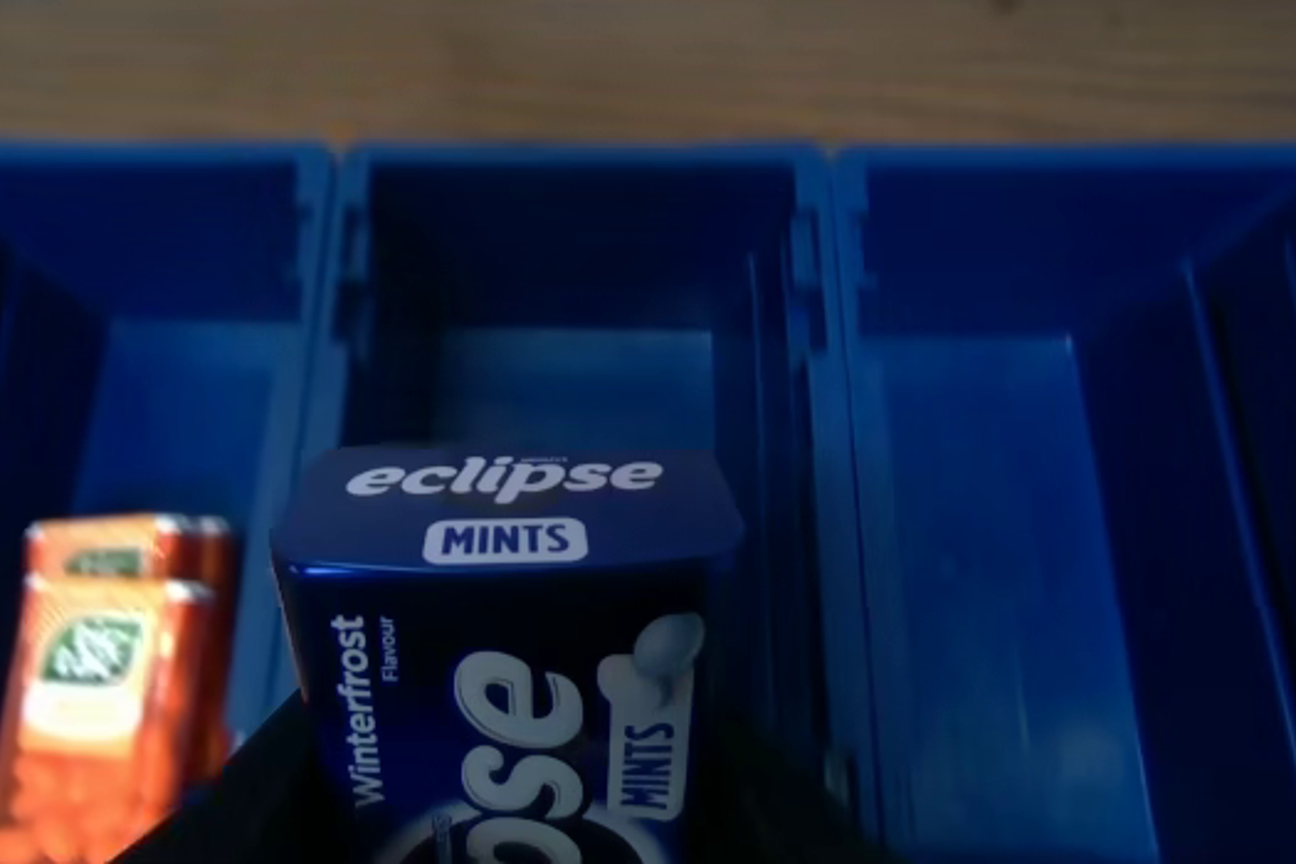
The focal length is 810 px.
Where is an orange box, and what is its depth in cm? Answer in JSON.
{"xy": [102, 714], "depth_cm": 16.5}
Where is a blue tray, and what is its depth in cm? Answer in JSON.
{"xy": [978, 344], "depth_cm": 22.9}
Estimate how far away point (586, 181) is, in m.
0.17
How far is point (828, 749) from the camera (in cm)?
13.0
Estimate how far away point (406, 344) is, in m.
0.20
